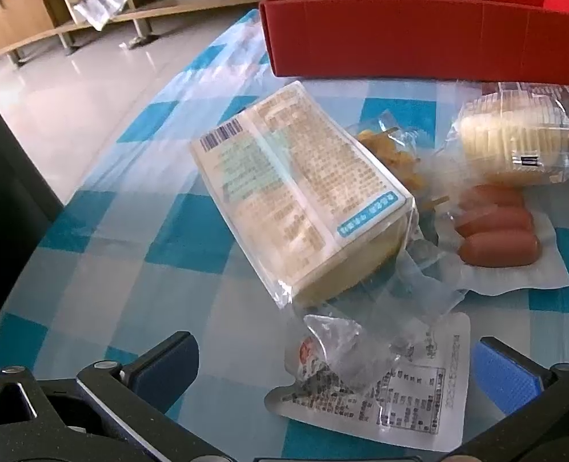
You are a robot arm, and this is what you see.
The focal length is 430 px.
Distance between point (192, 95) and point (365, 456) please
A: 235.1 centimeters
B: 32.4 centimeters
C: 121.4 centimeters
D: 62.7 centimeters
B
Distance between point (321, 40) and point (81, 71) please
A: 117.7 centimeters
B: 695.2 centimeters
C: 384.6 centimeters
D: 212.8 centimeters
A
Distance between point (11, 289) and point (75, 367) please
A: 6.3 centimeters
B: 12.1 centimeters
B
